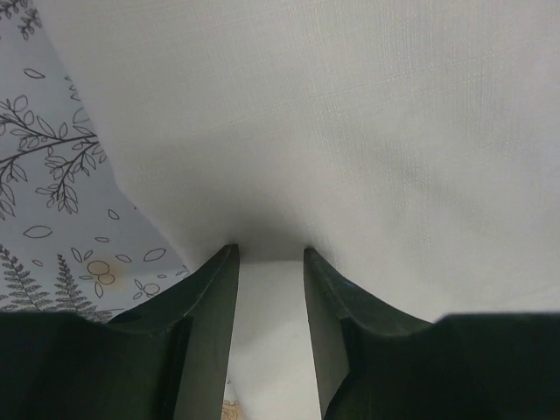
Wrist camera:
**Need depth of the point at column 90, row 50 from the camera. (in cm) A rough figure will do.**
11

**Please tell me the depth of the point at column 97, row 134 as seen from the camera. (in cm) A rough figure will do.**
12

**Would the point at column 54, row 334 be farther from the viewpoint than the point at column 110, row 114? True or false?**
false

**The point at column 97, row 134 to the point at column 219, row 295, how far? (in cm) A rough figure will do.**
7

**For the point at column 512, row 238 and the point at column 107, row 138, whose distance to the camera is larger?**
point at column 512, row 238

**How far is the point at column 219, row 295 from where the picture was taken? (in cm) A rough figure will do.**
10

